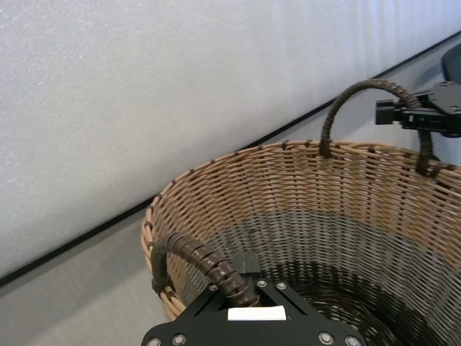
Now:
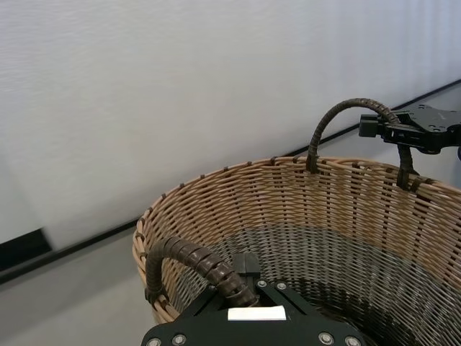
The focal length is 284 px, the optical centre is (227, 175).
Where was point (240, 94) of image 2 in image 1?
[252, 57]
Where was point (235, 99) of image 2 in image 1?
[246, 63]
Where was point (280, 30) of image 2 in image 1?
out of view
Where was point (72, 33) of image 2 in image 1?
out of view
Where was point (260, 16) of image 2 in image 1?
out of view
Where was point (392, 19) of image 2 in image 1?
out of view
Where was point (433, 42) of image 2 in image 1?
out of view
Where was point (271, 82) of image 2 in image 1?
[285, 44]
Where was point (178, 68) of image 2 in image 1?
[183, 27]
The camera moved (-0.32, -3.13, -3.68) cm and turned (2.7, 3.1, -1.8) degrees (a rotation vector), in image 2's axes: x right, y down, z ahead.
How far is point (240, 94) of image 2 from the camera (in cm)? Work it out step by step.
Same point in image 1: (252, 57)
Lens distortion: small
Corrected for the turn = (252, 57) rotated by (-2.7, -3.1, 1.8) degrees = (240, 73)
Shift in y = 73 - 94 = -21 px
Pixels from centre = 73 - 175 = -102 px
Depth = (focal length * move down - pixels from centre * move ahead) / shift = (284 * (-3.13) - (-102) * (-3.68)) / (-21) = (-888.92 - 375.36) / (-21) = -1264.28 / (-21) = 60.2 cm
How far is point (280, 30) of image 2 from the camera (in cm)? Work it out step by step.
Same point in image 1: out of view, so can't triangulate
Estimated depth: about 63.3 cm
